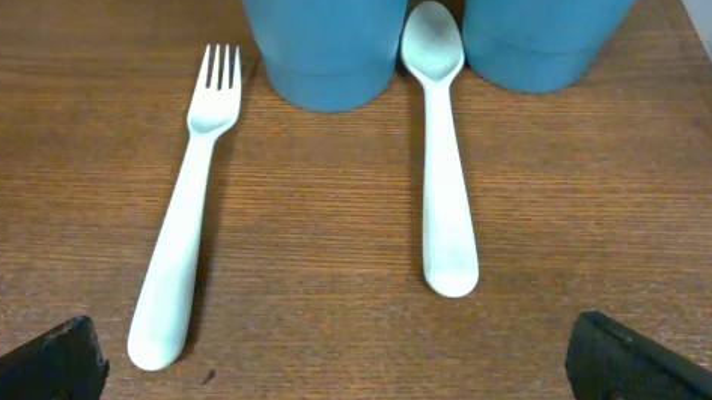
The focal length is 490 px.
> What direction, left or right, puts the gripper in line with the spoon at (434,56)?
Right
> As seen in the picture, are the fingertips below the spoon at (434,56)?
Yes
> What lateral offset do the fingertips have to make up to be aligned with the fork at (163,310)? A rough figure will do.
3 inches to the left
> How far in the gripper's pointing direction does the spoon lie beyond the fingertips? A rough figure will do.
Roughly 7 inches
